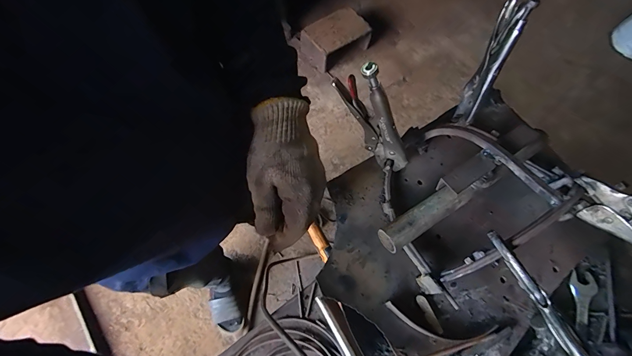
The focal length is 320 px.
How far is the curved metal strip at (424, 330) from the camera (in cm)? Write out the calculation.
Edges: (384, 303), (496, 328)
Real span ≈ 13.6 cm
Span in pixels = sqrt((496 - 384)^2 + (328 - 303)^2) = 115 px
Distance from the camera = focal length * real span / span in pixels = 320 * 13.6 / 115 = 37.8 cm
